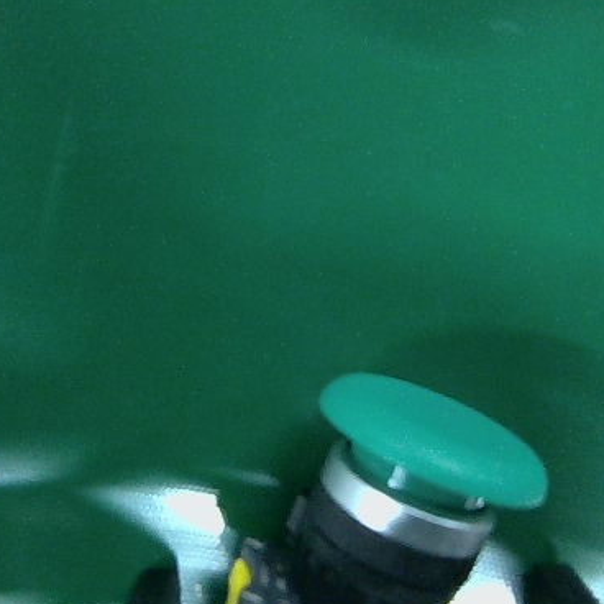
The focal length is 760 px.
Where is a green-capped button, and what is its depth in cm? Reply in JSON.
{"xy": [427, 447], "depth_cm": 11.8}
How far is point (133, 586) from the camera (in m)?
0.14
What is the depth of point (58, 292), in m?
0.13
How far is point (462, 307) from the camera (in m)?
0.14
